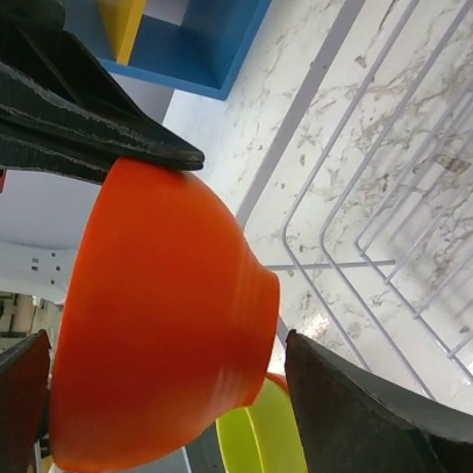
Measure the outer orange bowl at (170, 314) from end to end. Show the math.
True span ≈ 8.8 cm
Edges: (138, 465), (200, 181)
Apparent span = √((200 - 138)² + (465 - 181)²) = 291 px
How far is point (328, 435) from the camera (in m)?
0.109
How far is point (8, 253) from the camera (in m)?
0.524
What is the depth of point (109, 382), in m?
0.117
